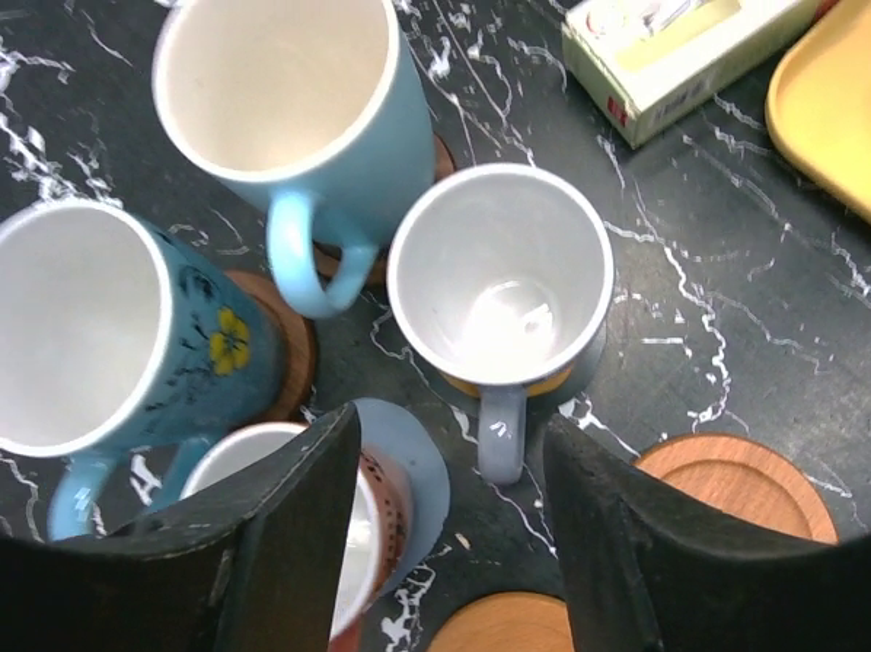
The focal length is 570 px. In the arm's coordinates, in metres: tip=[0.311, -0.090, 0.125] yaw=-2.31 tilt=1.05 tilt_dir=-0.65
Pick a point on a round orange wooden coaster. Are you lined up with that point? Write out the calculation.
Round orange wooden coaster: at (733, 473)
Spot straight below the gripper: (468, 430)
Gap right in the image ≈ 0.099 m
Gap up in the image ≈ -0.015 m
Image right, in the arm's axes = (cos(yaw), sin(yaw)) = (cos(-2.31), sin(-2.31)) = (-0.674, -0.739)
Image up, in the arm's axes = (-sin(yaw), cos(yaw)) = (0.739, -0.674)
Move = gap right · image right + gap up · image up = 0.099 · (-0.674, -0.739) + (-0.015) · (0.739, -0.674) = (-0.078, -0.063) m
Target = tip + move = (0.311, -0.090) + (-0.078, -0.063) = (0.233, -0.153) m
Distance to move = √((-0.078)² + (-0.063)²) = 0.100 m
Lined up (within 0.02 m)? 0.100 ≥ 0.02, so no
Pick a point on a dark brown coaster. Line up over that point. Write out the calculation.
Dark brown coaster: at (296, 328)
Spot straight below the gripper: (468, 430)
Gap right in the image ≈ -0.092 m
Gap up in the image ≈ 0.050 m
Image right, in the arm's axes = (cos(yaw), sin(yaw)) = (cos(-2.31), sin(-2.31)) = (-0.674, -0.739)
Image up, in the arm's axes = (-sin(yaw), cos(yaw)) = (0.739, -0.674)
Move = gap right · image right + gap up · image up = -0.092 · (-0.674, -0.739) + 0.050 · (0.739, -0.674) = (0.099, 0.034) m
Target = tip + move = (0.311, -0.090) + (0.099, 0.034) = (0.410, -0.056) m
Distance to move = √(0.099² + 0.034²) = 0.105 m
Already lined up (within 0.02 m)? 0.105 ≥ 0.02, so no
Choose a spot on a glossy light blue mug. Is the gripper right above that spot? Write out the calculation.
Glossy light blue mug: at (293, 101)
Spot straight below the gripper: (468, 430)
Gap right in the image ≈ -0.073 m
Gap up in the image ≈ 0.132 m
Image right, in the arm's axes = (cos(yaw), sin(yaw)) = (cos(-2.31), sin(-2.31)) = (-0.674, -0.739)
Image up, in the arm's axes = (-sin(yaw), cos(yaw)) = (0.739, -0.674)
Move = gap right · image right + gap up · image up = -0.073 · (-0.674, -0.739) + 0.132 · (0.739, -0.674) = (0.147, -0.035) m
Target = tip + move = (0.311, -0.090) + (0.147, -0.035) = (0.458, -0.125) m
Distance to move = √(0.147² + (-0.035)²) = 0.151 m
Lined up (within 0.02 m)? 0.151 ≥ 0.02, so no
